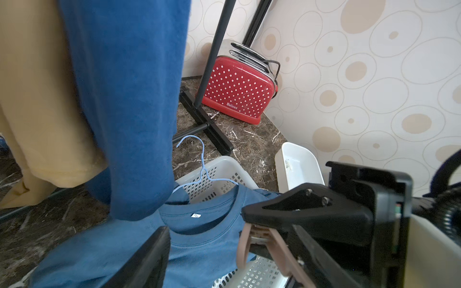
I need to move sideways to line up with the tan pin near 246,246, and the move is 12 millimetres to the right.
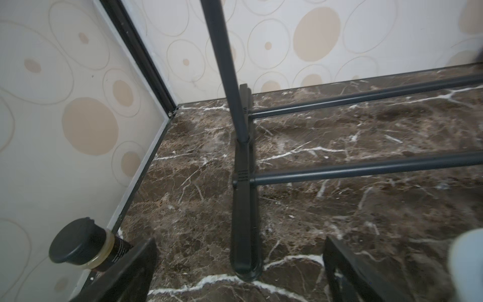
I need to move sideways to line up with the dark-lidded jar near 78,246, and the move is 162 millimetres to the left.
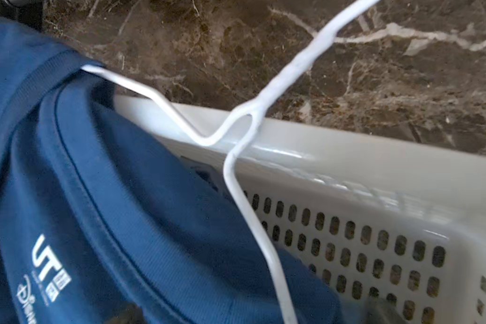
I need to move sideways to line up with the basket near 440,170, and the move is 50 millimetres to the right.
